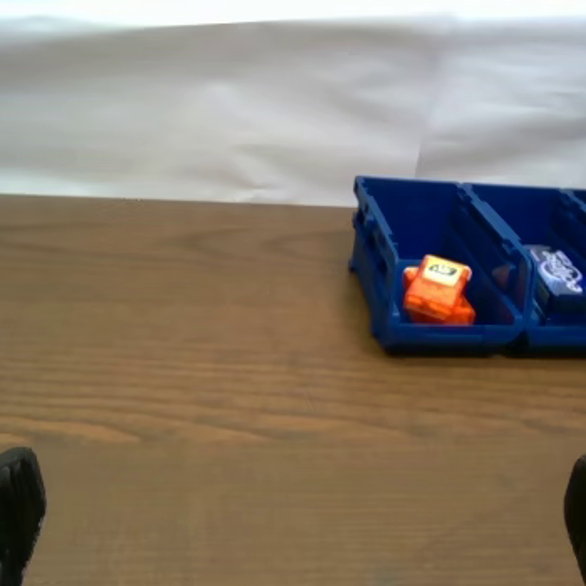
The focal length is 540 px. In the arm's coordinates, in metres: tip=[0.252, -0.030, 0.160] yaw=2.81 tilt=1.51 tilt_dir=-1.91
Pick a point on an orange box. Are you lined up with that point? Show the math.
Orange box: at (436, 287)
Going straight down, the gripper lands: below the picture
Gap right in the picture: about 0.098 m
Gap up in the picture: about 0.289 m
Picture right, in the arm's axes = (cos(yaw), sin(yaw)) = (cos(2.81), sin(2.81)) = (-0.946, 0.326)
Picture up, in the arm's axes = (-sin(yaw), cos(yaw)) = (-0.326, -0.946)
Move = gap right * picture right + gap up * picture up = 0.098 * (-0.946, 0.326) + 0.289 * (-0.326, -0.946) = (-0.187, -0.241) m
Goal = tip + move = (0.252, -0.030) + (-0.187, -0.241) = (0.065, -0.271) m
Length of the move = sqrt((-0.187)^2 + (-0.241)^2) = 0.305 m
Lined up (within 0.02 m)? 0.305 >= 0.02, so no
